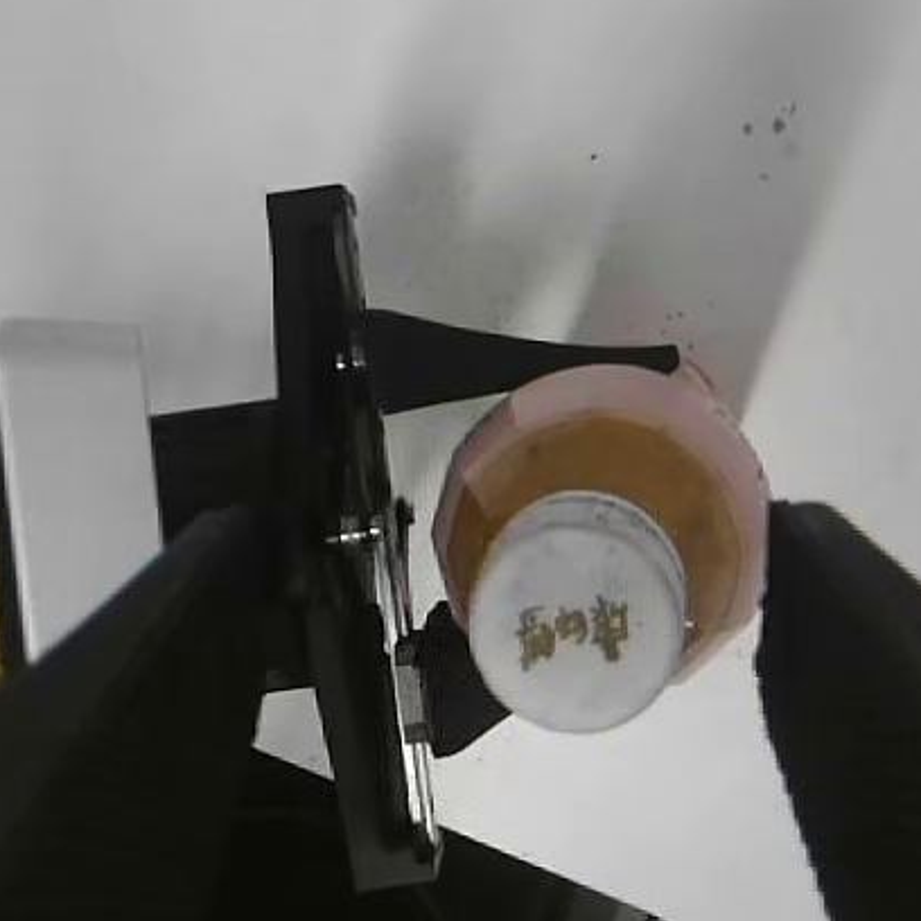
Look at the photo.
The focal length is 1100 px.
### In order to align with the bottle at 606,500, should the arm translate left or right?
right

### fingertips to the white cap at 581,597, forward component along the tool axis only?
0.8 in

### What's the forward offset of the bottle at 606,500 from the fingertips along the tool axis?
1.6 in

